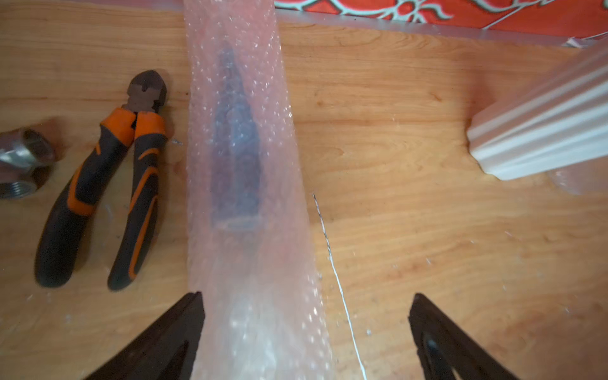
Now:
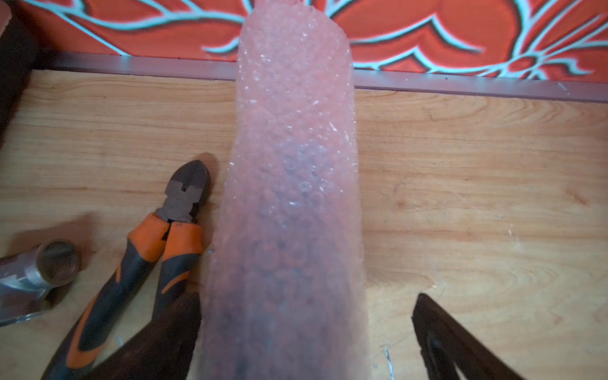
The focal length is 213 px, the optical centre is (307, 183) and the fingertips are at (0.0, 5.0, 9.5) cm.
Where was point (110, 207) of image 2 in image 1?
[74, 112]
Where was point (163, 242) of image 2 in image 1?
[133, 129]
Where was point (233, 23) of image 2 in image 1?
out of view
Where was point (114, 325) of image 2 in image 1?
[102, 191]
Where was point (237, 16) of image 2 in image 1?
out of view
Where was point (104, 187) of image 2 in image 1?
[64, 97]
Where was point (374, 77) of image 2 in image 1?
[299, 16]
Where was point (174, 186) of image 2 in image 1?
[134, 88]
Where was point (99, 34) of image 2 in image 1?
out of view
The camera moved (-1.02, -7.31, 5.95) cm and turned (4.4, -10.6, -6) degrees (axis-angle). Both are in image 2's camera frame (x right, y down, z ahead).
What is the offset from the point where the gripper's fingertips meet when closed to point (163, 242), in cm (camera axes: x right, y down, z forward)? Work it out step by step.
In image 1: (133, 129)
Lens distortion: small
With the camera's turn undone = (133, 129) rotated by (-4.4, 10.6, 6) degrees = (198, 138)
Parallax in y = 138 - 242 = -104 px
Pixels from centre = 138 - 183 = -45 px
Depth = (focal length * move down - pixels from centre * move ahead) / parallax = (213 * (-7.31) - (-45) * 5.95) / (-104) = (-1557.03 - (-267.75)) / (-104) = -1289.28 / (-104) = 12.4 cm
Right of the camera ~ -8.4 cm
Down from the camera ~ 3.2 cm
Offset = (right, down, depth) - fingertips = (-8.4, 3.2, 12.4) - (0.0, 5.0, 9.5) = (-8.4, -1.8, 2.9) cm
Between the fingers? no
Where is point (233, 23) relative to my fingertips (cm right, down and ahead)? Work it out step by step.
In image 1: out of view, so can't triangulate
Depth ~ 18.0 cm
Right of the camera ~ -6.3 cm
Down from the camera ~ -12.7 cm
Offset = (right, down, depth) - fingertips = (-6.3, -12.7, 18.0) - (0.0, 5.0, 9.5) = (-6.3, -17.7, 8.5) cm
Between the fingers? no
